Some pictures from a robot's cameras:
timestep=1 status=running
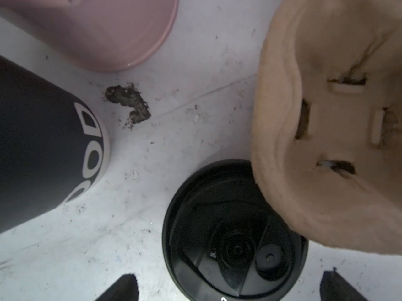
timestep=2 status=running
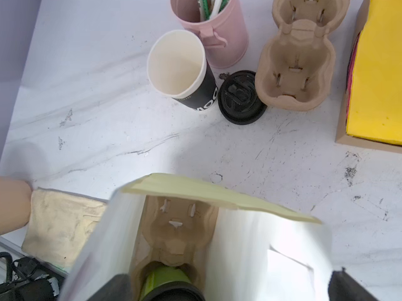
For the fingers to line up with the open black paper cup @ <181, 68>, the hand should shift 70 mm to the left.
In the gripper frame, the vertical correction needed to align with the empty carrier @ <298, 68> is 61 mm up.
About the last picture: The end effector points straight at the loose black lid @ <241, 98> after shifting 27 mm to the right and 17 mm up.
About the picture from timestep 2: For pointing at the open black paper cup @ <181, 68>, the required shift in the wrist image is up.
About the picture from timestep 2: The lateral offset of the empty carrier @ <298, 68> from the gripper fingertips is 119 mm to the right.
